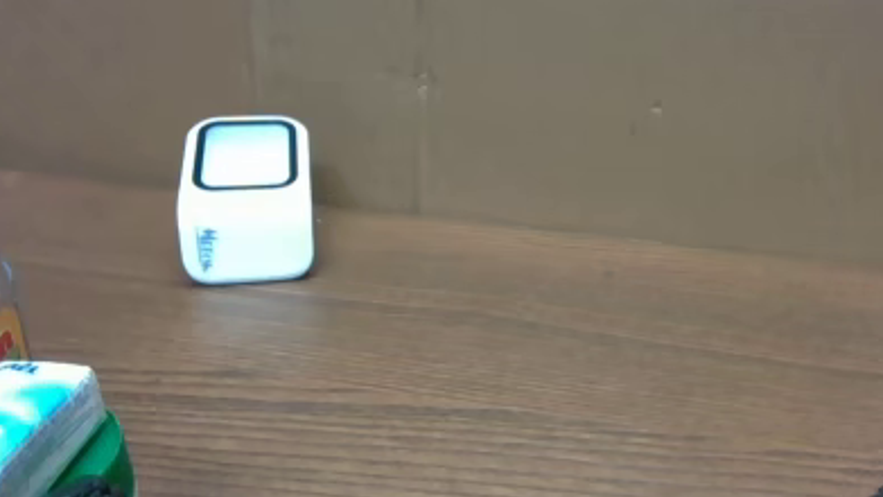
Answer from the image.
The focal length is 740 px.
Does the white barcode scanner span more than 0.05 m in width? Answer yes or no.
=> yes
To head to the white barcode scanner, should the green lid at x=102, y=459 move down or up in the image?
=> up
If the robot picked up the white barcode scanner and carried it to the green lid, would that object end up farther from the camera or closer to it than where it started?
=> closer
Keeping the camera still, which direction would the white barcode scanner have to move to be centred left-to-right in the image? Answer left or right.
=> right
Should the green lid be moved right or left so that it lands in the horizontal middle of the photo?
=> right
